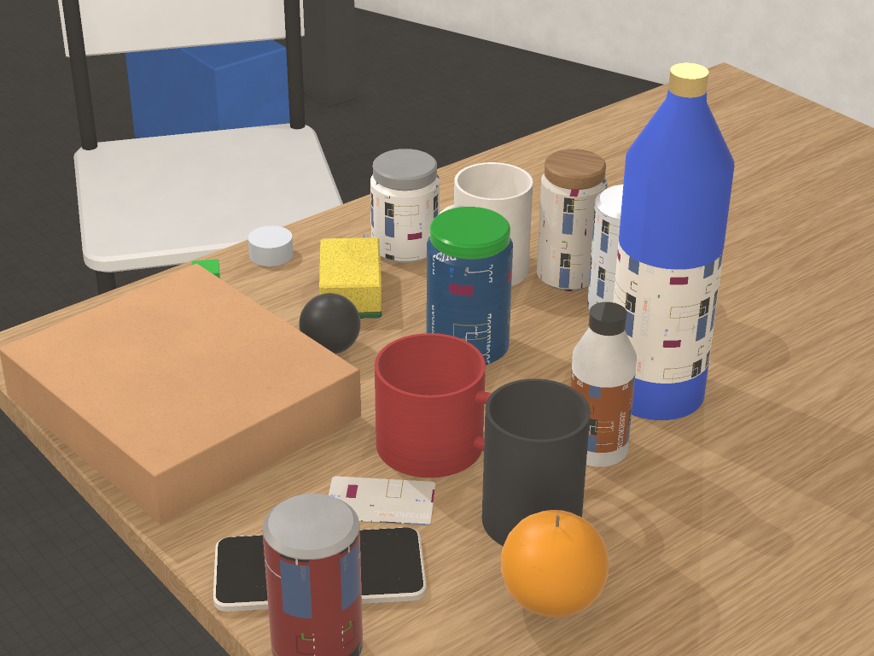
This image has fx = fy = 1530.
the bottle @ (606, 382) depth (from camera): 1.24 m
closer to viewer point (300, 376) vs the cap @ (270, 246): point (300, 376)
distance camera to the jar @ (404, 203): 1.51 m
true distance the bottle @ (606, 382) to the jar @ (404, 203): 0.36 m
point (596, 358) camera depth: 1.23 m
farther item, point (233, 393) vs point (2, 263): point (2, 263)
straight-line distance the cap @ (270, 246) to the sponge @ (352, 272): 0.12 m
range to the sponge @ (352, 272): 1.46 m
